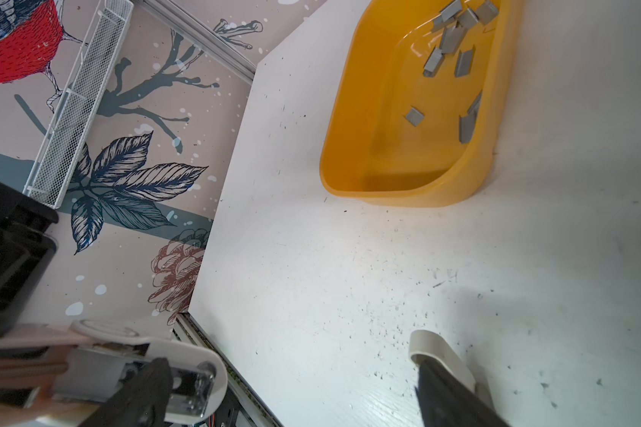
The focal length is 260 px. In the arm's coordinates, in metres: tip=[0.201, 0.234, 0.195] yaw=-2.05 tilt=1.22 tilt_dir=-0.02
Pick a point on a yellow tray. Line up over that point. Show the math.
Yellow tray: at (390, 162)
Spot straight below the gripper: (473, 375)
Error right in the image: about -0.016 m
Error up in the image: about 0.206 m
Image right, in the arm's axes = (cos(yaw), sin(yaw)) = (cos(-2.05), sin(-2.05)) = (-0.461, -0.887)
Image up, in the arm's axes = (-sin(yaw), cos(yaw)) = (0.887, -0.461)
Move = error right * image right + error up * image up = -0.016 * (-0.461, -0.887) + 0.206 * (0.887, -0.461) = (0.190, -0.081) m
Target = tip + move = (0.201, 0.234) + (0.190, -0.081) = (0.391, 0.153) m
Distance to move = sqrt(0.190^2 + (-0.081)^2) = 0.207 m
Lined up already (within 0.02 m)? 0.207 >= 0.02, so no
